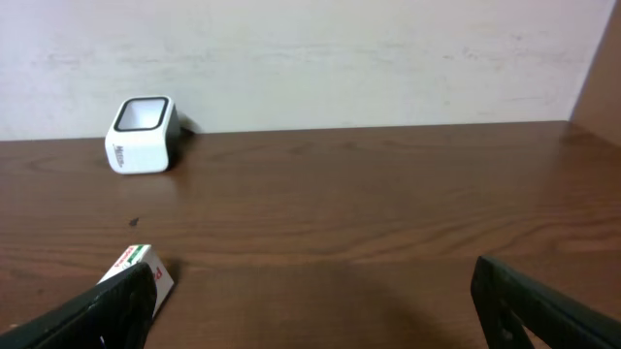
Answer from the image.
To line the gripper up with the small white box-shaped scanner, it needs to move 24.4 centimetres to the left.
The box @ (139, 252) is located 22.5 centimetres from the end effector's fingertips.
